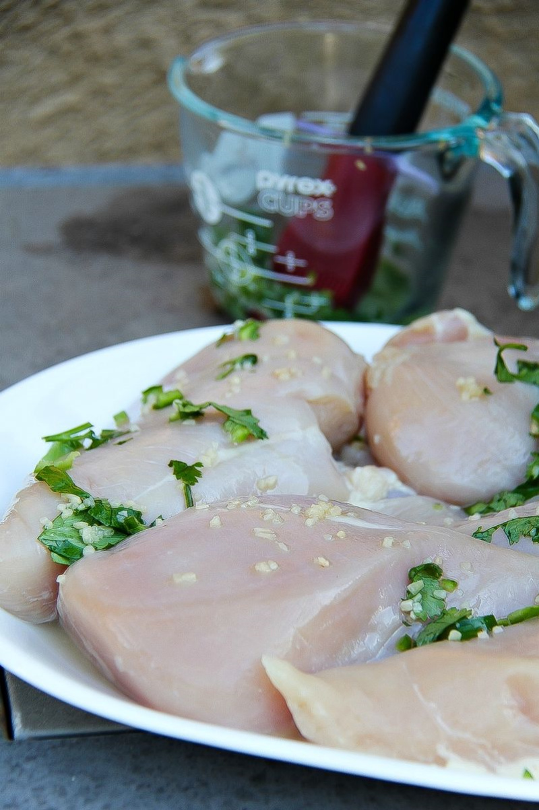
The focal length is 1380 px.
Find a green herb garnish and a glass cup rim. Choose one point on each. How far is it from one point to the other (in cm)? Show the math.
Green herb garnish: at (83, 520), depth ≈ 47.0 cm
Glass cup rim: at (331, 139), depth ≈ 64.7 cm
Gap in the image plane ≈ 18.8 cm
Depth gap = 64.7 - 47.0 = 17.7 cm
Distance = sqrt(gap in the image plane^2 + depth gap^2) = sqrt(18.8^2 + 17.7^2) = 25.8 cm
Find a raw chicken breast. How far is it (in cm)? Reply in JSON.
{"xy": [282, 374], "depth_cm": 54.2}
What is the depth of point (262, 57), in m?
0.765
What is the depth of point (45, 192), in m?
0.950
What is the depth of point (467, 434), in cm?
53.5
